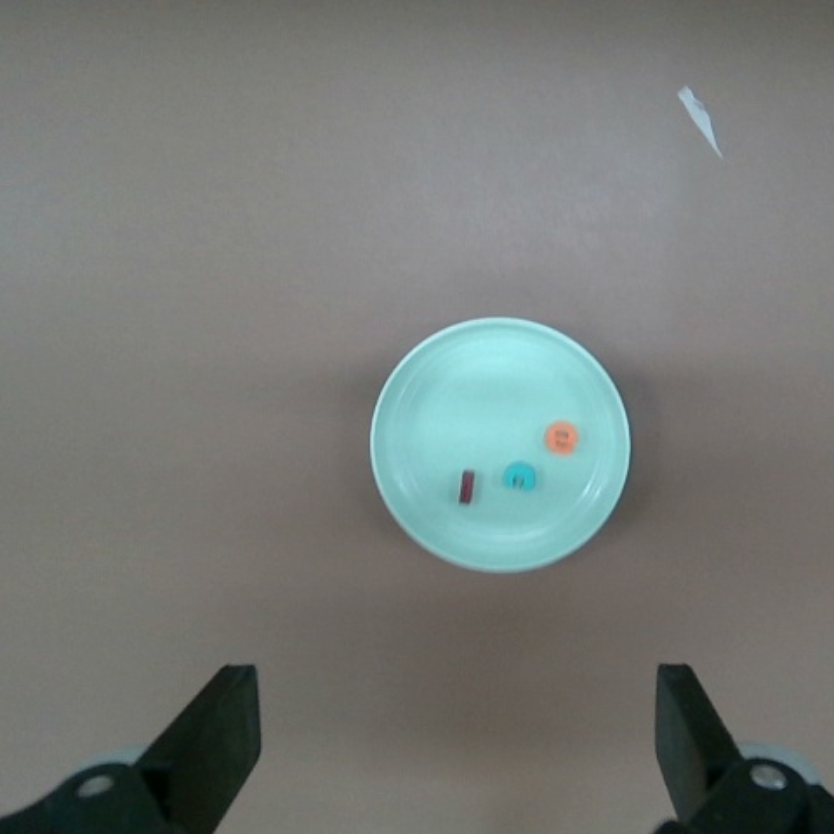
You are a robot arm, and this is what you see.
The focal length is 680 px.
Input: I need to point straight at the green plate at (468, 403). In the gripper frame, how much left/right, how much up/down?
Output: 1.7 cm to the left, then 4.6 cm up
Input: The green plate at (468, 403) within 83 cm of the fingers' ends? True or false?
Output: true
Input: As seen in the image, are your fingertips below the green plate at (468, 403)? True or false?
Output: true
